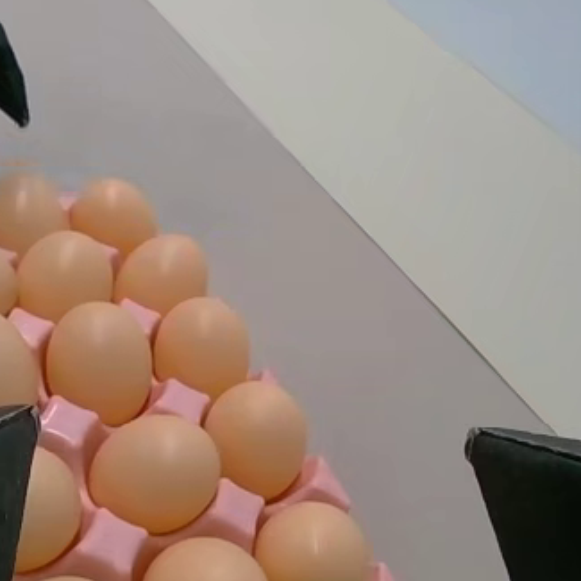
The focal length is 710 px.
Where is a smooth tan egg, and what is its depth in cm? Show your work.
Position in the image: (154, 474)
Opposite edges: (103, 443), (211, 498)
Apparent size = √((211 - 103)² + (498 - 443)²) = 121 px
Real size ≈ 4.0 cm
Distance = focal length × real size / apparent size = 710 × 4.0 / 121 = 23.5 cm
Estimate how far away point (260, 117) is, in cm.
53.3
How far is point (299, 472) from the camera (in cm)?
26.4
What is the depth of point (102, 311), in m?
0.262
